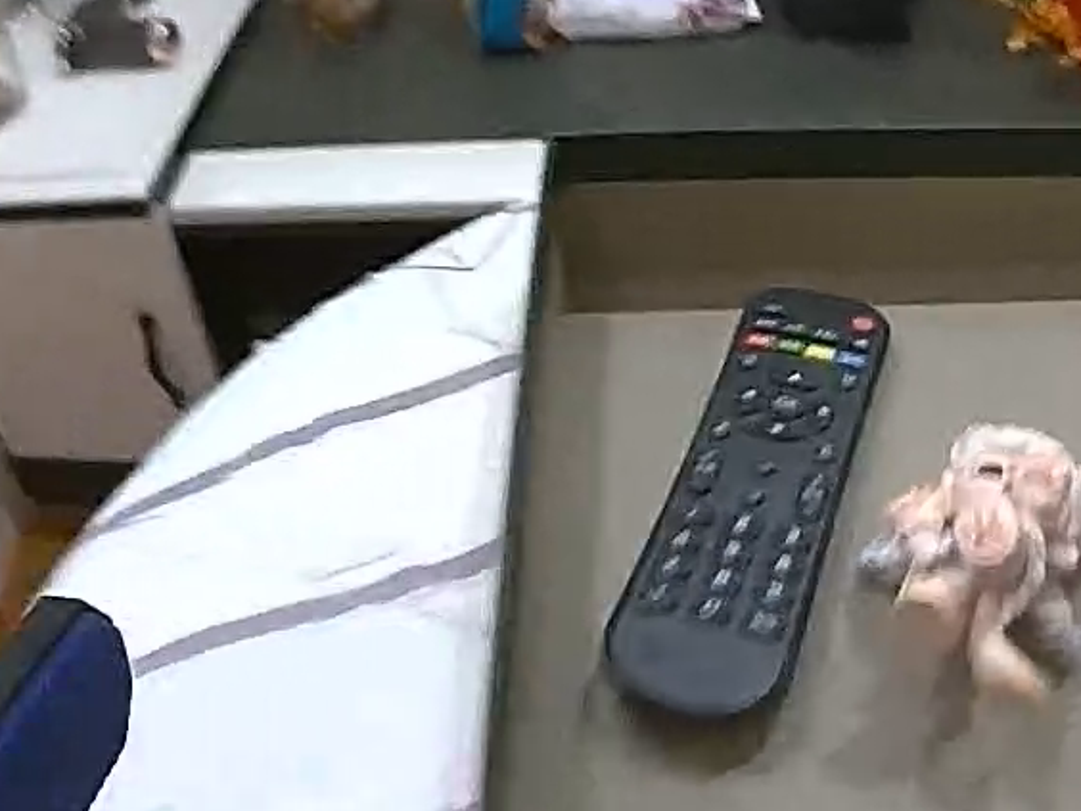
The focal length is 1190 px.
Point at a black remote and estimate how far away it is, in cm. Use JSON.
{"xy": [704, 635], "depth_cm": 26.5}
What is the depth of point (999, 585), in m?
0.244
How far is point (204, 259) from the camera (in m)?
0.981
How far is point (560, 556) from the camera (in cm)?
29.2
